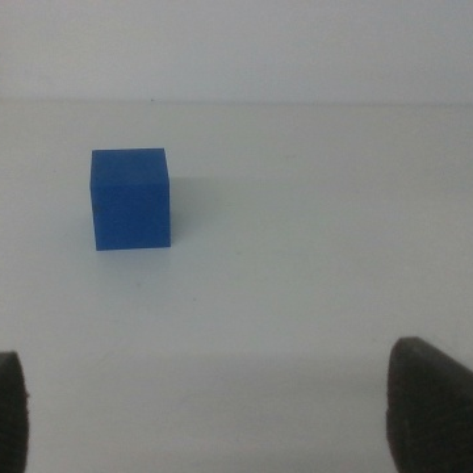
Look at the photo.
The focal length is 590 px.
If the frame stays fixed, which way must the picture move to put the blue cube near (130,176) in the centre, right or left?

Right.

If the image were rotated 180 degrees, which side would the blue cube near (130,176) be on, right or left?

Right.

